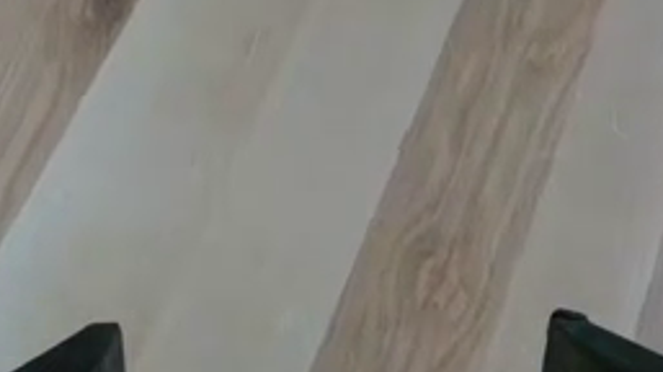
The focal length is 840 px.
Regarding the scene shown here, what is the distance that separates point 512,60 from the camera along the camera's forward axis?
0.899ft

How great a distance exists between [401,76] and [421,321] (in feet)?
0.244

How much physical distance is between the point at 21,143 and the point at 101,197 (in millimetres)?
25

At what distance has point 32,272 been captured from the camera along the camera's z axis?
0.680 feet

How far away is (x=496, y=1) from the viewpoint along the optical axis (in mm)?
278

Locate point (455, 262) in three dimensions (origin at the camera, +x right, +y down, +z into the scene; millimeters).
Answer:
(35, 22, 249)

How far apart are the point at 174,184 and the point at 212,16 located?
5.2 cm

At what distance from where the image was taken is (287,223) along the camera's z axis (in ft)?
0.768

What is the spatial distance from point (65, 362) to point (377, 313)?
6.05 inches

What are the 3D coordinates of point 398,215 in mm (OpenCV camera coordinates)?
(19, 9, 247)

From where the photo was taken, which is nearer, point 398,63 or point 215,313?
point 215,313

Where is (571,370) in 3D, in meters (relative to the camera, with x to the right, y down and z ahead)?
(0.027, 0.021, 0.099)

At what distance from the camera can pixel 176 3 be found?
0.787 feet

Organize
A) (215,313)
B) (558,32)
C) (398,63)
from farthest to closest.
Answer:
(558,32) > (398,63) > (215,313)

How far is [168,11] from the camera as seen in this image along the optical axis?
23.8 cm

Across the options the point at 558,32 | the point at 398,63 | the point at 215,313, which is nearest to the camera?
the point at 215,313

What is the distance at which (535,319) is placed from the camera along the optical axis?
0.830 ft

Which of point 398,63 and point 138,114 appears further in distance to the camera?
point 398,63

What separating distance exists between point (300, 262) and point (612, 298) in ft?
0.329

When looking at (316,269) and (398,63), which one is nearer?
(316,269)

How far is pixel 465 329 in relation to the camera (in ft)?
0.802

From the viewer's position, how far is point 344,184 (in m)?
0.243

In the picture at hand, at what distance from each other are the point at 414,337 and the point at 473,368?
0.065 feet
